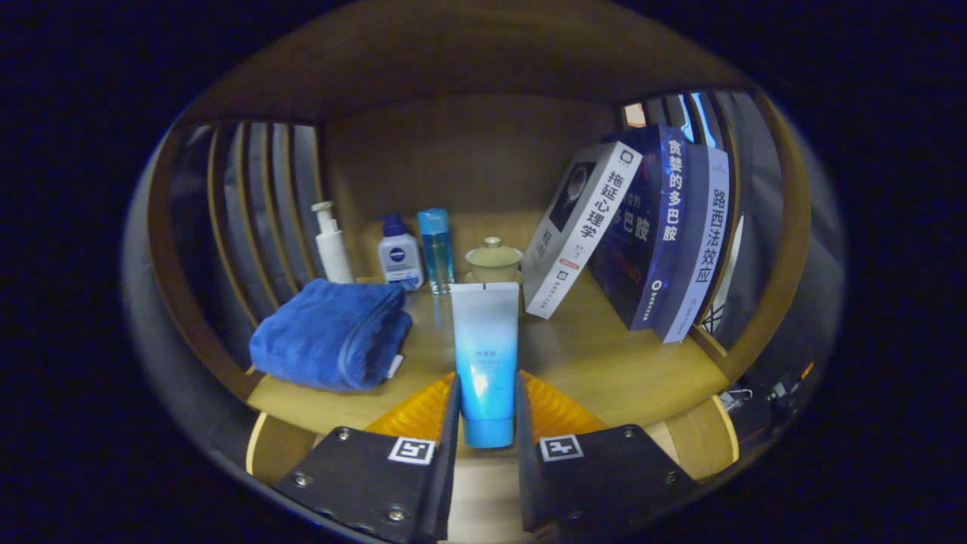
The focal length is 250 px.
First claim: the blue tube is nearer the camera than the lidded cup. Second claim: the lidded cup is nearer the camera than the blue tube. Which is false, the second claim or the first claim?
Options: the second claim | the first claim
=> the second claim
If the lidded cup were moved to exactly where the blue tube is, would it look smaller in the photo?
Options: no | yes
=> no
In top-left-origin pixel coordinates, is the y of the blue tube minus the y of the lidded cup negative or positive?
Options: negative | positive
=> positive
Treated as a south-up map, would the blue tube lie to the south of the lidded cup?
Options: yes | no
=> no
